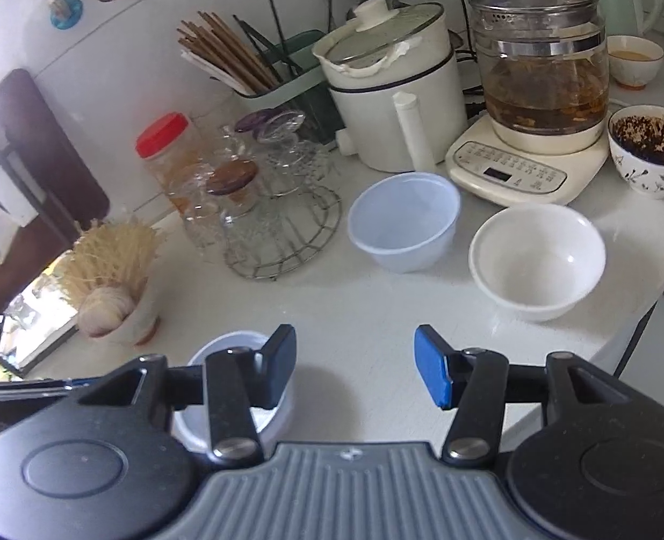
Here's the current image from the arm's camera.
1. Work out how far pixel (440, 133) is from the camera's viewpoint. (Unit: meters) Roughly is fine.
Maybe 0.46 m.
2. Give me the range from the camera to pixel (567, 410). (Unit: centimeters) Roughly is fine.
About 6 cm from the camera.
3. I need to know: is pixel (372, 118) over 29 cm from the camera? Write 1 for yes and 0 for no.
1
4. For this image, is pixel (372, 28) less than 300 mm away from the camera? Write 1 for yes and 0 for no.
0
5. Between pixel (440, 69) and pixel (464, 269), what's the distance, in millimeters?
235 mm or so.
